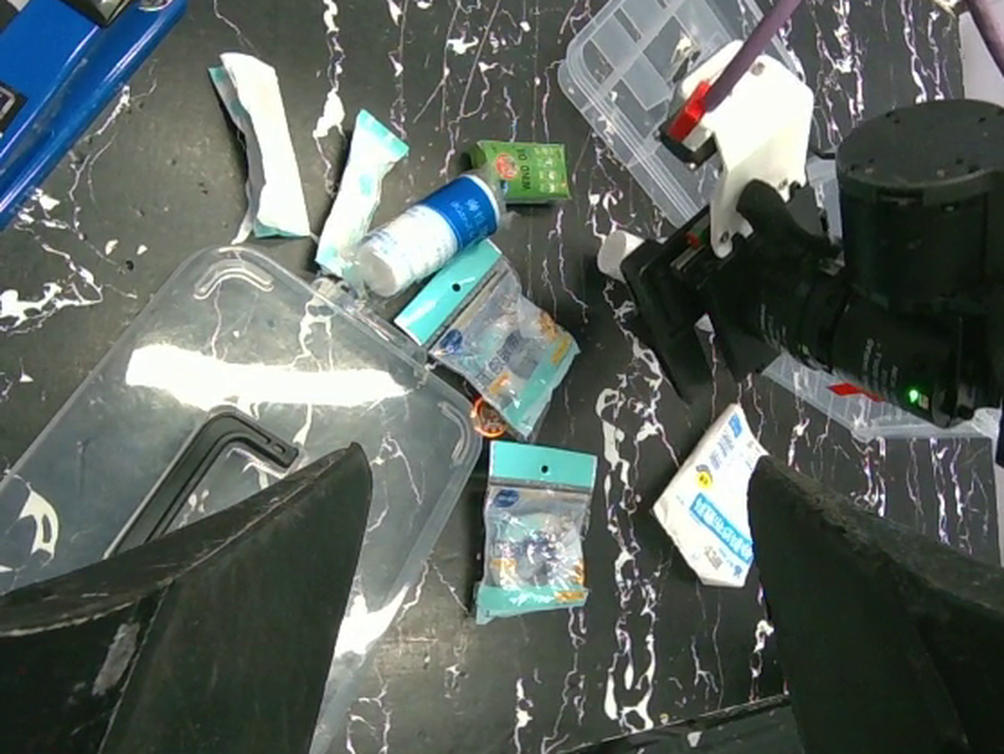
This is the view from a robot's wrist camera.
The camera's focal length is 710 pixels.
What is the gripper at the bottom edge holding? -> Nothing
Looking at the picture, what's the actual width of the green packet at [528, 170]? (Unit: meters) Answer in a sentence. -> I'd estimate 0.036 meters.
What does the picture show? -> A robot's gripper is above a black, white-veined surface with small packets, a bottle, boxes and clear plastic containers, and another robot arm is on the right.
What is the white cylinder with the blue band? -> It looks like a small white plastic bottle with a blue label.
